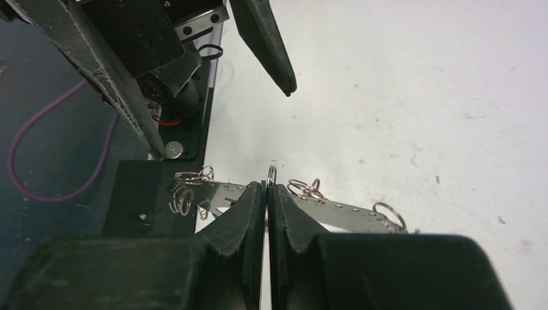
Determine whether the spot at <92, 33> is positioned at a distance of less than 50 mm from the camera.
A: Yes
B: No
B
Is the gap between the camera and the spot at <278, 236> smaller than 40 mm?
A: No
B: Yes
A
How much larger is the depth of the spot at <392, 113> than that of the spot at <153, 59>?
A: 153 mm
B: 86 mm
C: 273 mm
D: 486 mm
C
